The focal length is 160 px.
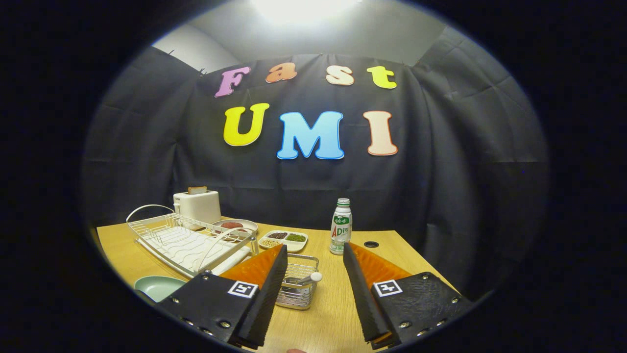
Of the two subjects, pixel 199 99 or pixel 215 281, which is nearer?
pixel 215 281

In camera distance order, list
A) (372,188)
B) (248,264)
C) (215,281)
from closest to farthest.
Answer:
(215,281)
(248,264)
(372,188)

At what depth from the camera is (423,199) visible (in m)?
0.709

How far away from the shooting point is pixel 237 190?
2.649 ft

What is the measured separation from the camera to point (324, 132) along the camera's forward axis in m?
0.788

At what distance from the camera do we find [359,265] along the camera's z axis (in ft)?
0.332

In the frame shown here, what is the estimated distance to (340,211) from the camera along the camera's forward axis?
0.444 m

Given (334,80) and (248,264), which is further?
(334,80)

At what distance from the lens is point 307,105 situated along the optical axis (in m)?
0.791

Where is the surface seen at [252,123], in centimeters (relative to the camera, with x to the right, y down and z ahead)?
(-37.6, -38.6, 80.2)

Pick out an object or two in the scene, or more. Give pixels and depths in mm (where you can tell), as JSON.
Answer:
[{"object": "pale green plate", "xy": [159, 287]}, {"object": "white toaster", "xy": [197, 205], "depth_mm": 506}, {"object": "white dish rack", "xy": [183, 240]}, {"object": "small wire basket", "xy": [298, 284]}, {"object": "green-and-white bottle", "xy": [341, 227], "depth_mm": 435}]

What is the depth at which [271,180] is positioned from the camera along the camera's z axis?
0.803m

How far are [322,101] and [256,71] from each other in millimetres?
594

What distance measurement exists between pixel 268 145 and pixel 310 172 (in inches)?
11.03

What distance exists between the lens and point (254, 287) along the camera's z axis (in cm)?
6.5

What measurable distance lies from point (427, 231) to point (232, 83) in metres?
1.619

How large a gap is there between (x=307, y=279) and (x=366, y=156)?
712 millimetres

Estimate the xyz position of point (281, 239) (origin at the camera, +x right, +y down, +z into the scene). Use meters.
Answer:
(-0.132, 0.228, 0.527)
